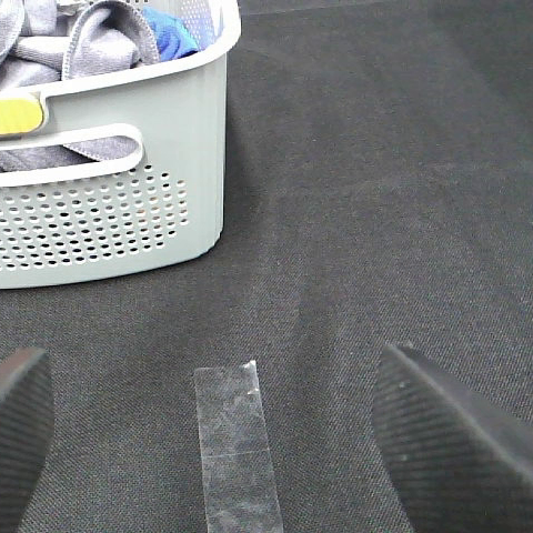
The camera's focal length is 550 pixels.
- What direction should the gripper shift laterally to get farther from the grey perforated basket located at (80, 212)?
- right
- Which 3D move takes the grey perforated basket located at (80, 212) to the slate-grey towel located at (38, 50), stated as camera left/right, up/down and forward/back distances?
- 5.3 centimeters left, 13.7 centimeters up and 7.8 centimeters forward
